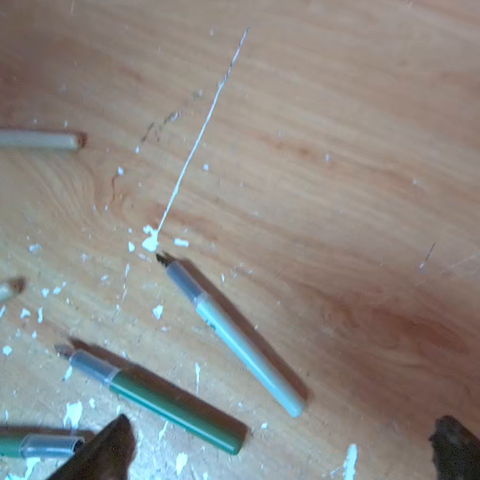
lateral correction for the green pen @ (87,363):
left: 11.2 cm
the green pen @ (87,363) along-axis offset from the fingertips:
7.7 cm
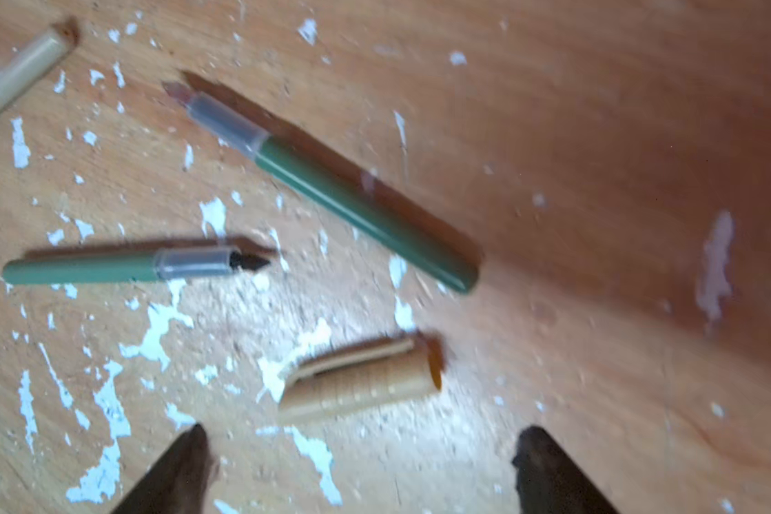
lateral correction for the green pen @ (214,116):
left: 4.9 cm
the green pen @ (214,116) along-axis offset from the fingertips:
9.2 cm
